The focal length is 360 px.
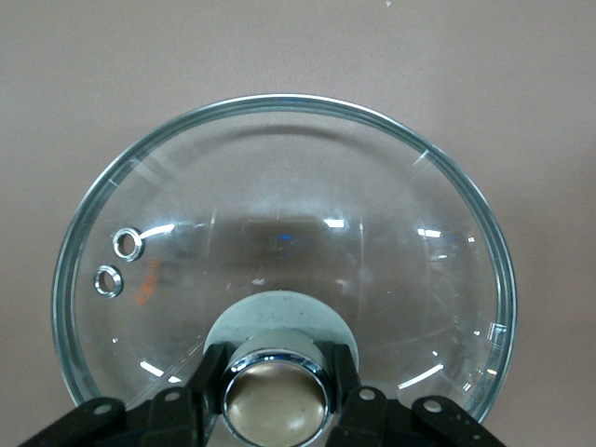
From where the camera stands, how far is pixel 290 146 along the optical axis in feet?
0.660

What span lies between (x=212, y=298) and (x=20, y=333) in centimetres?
12.4

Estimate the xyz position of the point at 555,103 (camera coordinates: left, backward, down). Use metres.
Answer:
(-0.152, -0.214, -0.074)

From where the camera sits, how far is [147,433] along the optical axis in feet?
0.296

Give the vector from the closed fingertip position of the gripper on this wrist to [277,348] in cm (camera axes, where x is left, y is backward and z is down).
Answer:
(-0.2, 3.4, -1.8)

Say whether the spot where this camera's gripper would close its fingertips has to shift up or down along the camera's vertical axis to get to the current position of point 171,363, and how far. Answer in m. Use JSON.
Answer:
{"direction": "down", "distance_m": 0.019}

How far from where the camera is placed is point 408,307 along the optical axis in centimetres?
21.7

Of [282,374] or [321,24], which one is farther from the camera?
[321,24]

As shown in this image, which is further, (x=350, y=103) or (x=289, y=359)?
(x=350, y=103)

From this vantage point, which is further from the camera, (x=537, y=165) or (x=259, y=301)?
(x=537, y=165)

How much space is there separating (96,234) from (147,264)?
0.106 feet

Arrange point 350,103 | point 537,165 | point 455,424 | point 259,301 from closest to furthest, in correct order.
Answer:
point 455,424 → point 259,301 → point 350,103 → point 537,165

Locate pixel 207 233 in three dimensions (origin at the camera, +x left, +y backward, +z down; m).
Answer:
(0.053, -0.206, 0.003)

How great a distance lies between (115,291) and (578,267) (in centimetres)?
28.6

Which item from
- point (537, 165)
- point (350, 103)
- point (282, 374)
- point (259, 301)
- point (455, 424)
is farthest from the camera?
point (537, 165)

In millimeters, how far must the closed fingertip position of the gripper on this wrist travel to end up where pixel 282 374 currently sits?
39

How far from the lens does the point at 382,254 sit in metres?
0.213

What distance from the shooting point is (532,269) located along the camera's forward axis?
228 millimetres

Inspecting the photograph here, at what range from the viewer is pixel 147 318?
0.694 ft

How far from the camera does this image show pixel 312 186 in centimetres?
20.4

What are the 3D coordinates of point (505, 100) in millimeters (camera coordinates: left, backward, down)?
(-121, -213, -76)

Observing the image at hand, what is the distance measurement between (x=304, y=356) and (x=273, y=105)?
132 millimetres

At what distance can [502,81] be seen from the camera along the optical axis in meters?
0.211

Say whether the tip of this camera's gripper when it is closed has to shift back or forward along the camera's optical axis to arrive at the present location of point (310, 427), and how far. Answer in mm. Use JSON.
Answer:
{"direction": "back", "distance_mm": 35}

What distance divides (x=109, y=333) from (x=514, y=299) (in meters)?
0.233

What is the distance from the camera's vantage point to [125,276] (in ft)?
0.679

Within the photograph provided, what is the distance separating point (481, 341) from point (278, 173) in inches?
6.14
